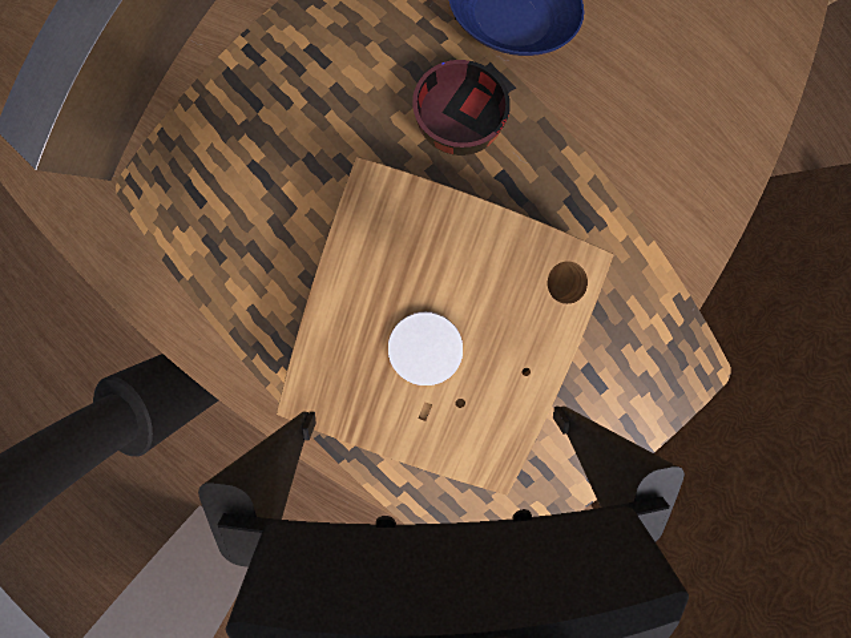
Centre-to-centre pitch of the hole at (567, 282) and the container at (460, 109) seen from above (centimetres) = 14
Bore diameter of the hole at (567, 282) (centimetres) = 3
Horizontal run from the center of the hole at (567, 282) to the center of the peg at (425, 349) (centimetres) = 10
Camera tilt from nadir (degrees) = 10
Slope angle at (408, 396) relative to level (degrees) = 0
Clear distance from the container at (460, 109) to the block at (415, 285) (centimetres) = 3
